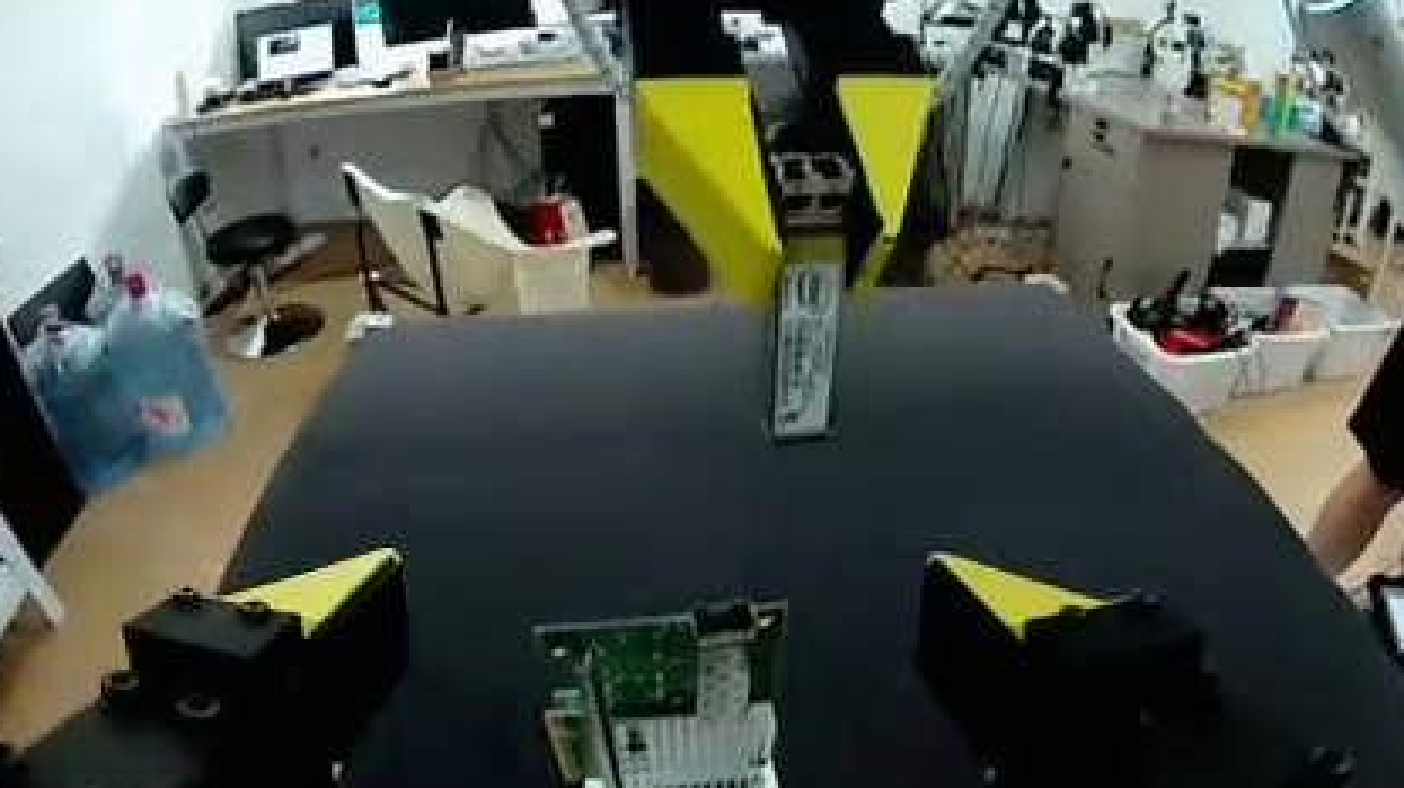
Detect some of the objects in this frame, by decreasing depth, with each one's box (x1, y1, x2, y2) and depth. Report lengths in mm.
white desk: [166, 64, 639, 274], 2155 mm
black office stool: [166, 169, 325, 358], 1930 mm
gray cabinet: [1052, 98, 1346, 301], 1574 mm
white storage bin: [1110, 304, 1255, 416], 1494 mm
white chair: [342, 162, 616, 315], 1410 mm

